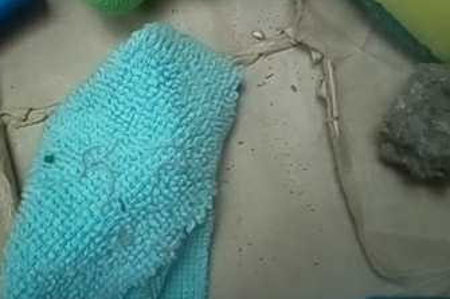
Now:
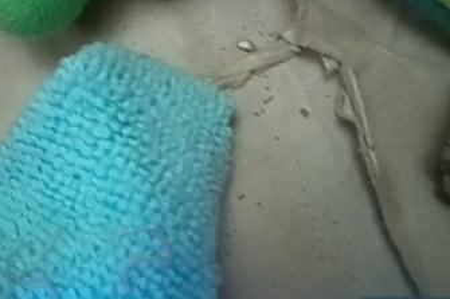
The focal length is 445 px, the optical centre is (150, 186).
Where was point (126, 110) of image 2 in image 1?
[170, 70]
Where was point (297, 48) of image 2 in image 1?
[294, 41]
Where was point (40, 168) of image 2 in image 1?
[110, 101]
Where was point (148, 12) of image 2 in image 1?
[191, 2]
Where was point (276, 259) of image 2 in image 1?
[258, 188]
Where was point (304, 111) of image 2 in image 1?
[293, 88]
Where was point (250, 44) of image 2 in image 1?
[261, 34]
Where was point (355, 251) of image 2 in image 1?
[314, 190]
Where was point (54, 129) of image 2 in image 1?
[122, 76]
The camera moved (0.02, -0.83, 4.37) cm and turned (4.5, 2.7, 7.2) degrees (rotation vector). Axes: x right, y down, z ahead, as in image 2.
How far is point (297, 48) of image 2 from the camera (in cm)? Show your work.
In image 1: (294, 41)
Lens distortion: small
With the camera's turn undone = (294, 41) rotated by (-4.5, -2.7, -7.2) degrees = (252, 65)
Disparity in x = 252 - 297 = -45 px
Pixels from centre = 252 - 150 = 102 px
Depth = (focal length · move right - pixels from centre · move ahead) / disparity = (445 · 0.02 - 102 · 4.37) / (-45) = (8.9 - 445.74) / (-45) = -436.84 / (-45) = 9.7 cm
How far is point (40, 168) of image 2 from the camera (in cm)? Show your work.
In image 1: (110, 101)
Lens distortion: small
With the camera's turn undone = (110, 101) rotated by (-4.5, -2.7, -7.2) degrees = (81, 143)
Disparity in x = 81 - 40 = 41 px
Pixels from centre = 81 - 150 = -69 px
Depth = (focal length · move right - pixels from centre · move ahead) / disparity = (445 · 0.02 - (-69) · 4.37) / 41 = (8.9 - (-301.53)) / 41 = 310.43 / 41 = 7.6 cm
